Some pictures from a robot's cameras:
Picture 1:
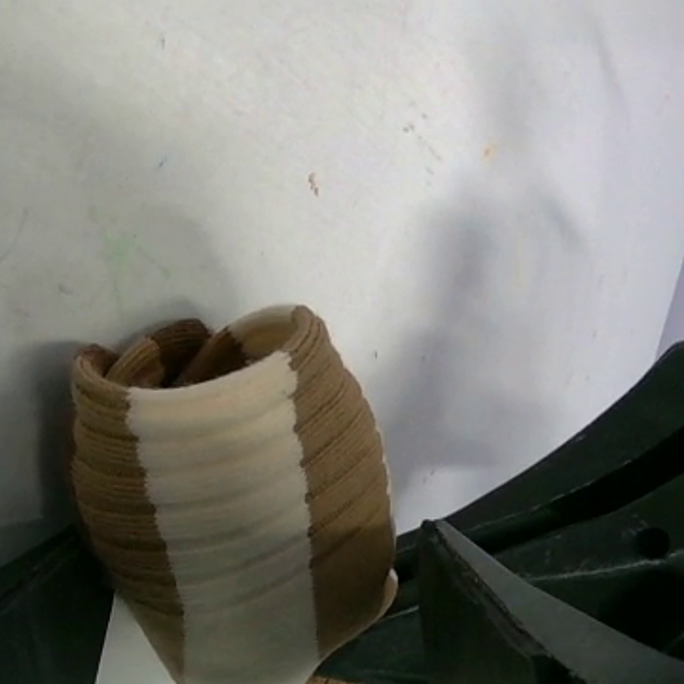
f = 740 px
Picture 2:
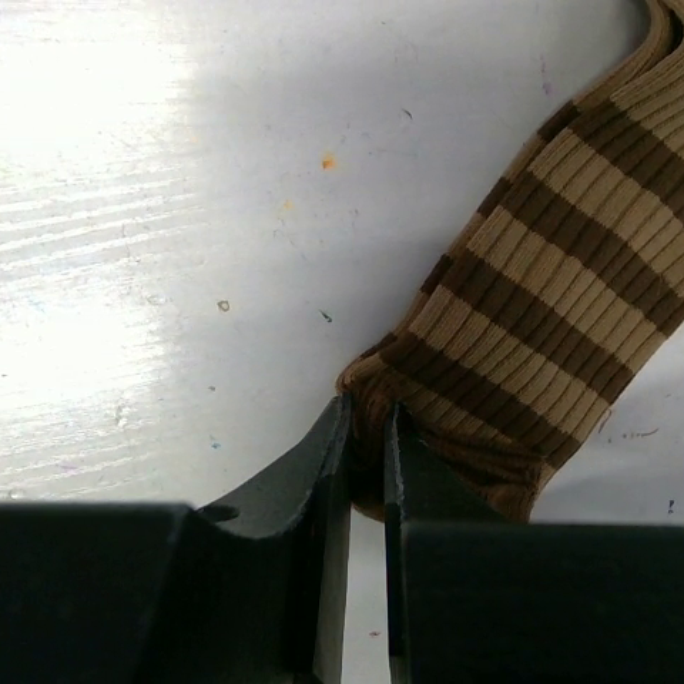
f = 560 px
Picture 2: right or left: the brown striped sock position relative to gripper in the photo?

right

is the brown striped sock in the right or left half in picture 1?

left

